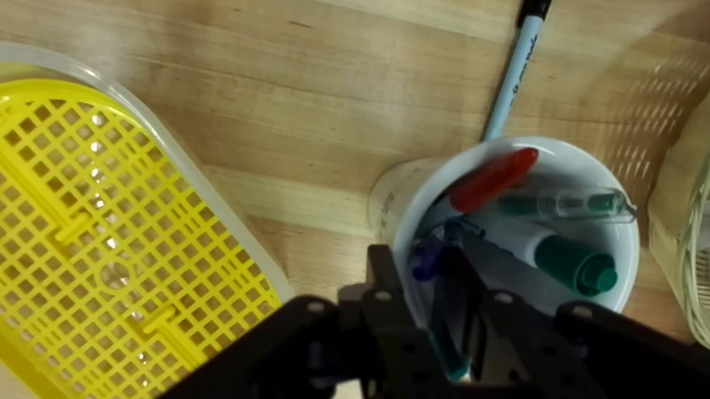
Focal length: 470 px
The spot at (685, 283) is 6.6 centimetres above the table.
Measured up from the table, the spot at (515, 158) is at 13.3 centimetres.
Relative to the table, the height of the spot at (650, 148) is 0.0 centimetres.
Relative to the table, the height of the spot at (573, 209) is 13.5 centimetres.
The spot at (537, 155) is 13.2 centimetres above the table.
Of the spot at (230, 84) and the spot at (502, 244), the spot at (230, 84) is lower.
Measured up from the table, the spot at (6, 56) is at 6.6 centimetres.
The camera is 29.1 centimetres above the table.
